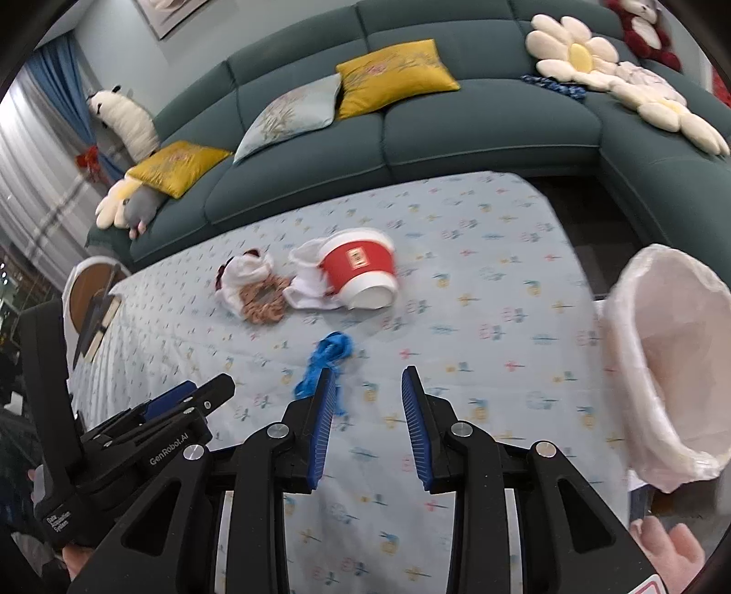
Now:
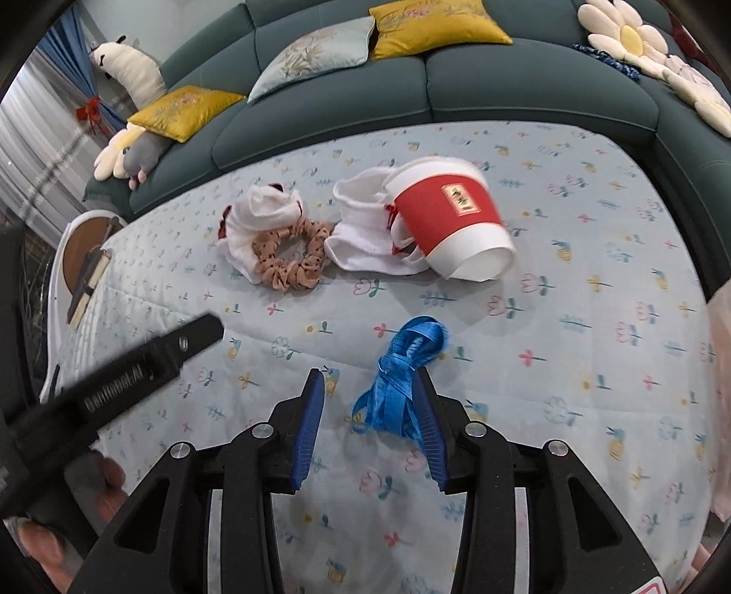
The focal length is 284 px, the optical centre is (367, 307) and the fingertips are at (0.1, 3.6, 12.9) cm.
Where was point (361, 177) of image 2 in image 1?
[306, 245]
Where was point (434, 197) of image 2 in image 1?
[342, 258]
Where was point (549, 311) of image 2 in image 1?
[425, 323]
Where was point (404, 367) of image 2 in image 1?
[321, 360]
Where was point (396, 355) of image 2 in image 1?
[317, 354]
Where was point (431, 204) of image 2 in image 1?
[339, 262]
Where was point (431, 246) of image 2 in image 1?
[338, 289]
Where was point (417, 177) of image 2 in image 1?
[335, 245]
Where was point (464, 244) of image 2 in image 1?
[354, 286]
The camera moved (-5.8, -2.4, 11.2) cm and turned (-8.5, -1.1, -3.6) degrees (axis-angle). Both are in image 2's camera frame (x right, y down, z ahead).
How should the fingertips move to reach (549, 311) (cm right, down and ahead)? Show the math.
In image 1: (425, 323)
Lens distortion: too large to triangulate
Depth by eye ≈ 15.9 cm
Right of the camera ≈ 12.0 cm
Down from the camera ≈ 0.3 cm
From the fingertips = (right, down, depth) − fingertips = (12.0, 0.3, 15.9) − (0.1, 3.6, 12.9) = (11.9, -3.3, 3.0) cm
Between the fingers? no
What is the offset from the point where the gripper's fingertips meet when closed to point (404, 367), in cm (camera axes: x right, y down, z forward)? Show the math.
In image 1: (321, 360)
Lens distortion: small
With the camera's turn undone = (321, 360) rotated by (8.5, 1.1, 3.6) degrees = (325, 314)
Shift in x = 325 − 404 = -79 px
Pixels from centre = 325 − 367 = -42 px
Depth = (focal length × move right − pixels from centre × move ahead) ÷ shift = (284 × (-5.8) − (-42) × 11.2) ÷ (-79) = (-1647.2 − (-470.4)) ÷ (-79) = -1176.8 ÷ (-79) = 14.9 cm
Right of the camera = (x − centre x) × depth ÷ focal length = (404 − 367) × 14.9 ÷ 284 = 1.9 cm
Down from the camera = (y − centre y) × depth ÷ focal length = (367 − 307) × 14.9 ÷ 284 = 3.1 cm
From the fingertips = (right, down, depth) − fingertips = (1.9, 3.1, 14.9) − (0.1, 3.6, 12.9) = (1.8, -0.5, 2.0) cm
Between the fingers? no
